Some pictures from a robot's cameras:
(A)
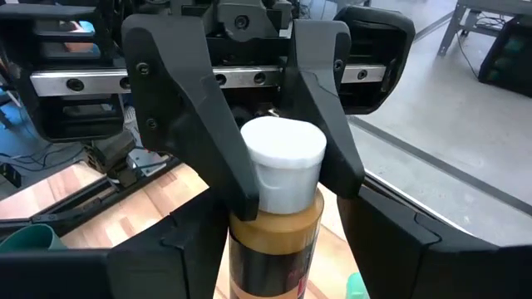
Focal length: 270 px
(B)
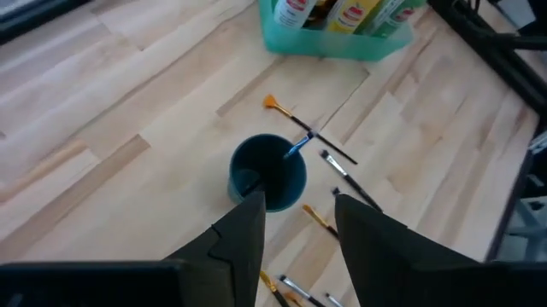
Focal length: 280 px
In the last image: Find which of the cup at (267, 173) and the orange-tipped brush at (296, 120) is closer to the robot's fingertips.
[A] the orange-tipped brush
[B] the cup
B

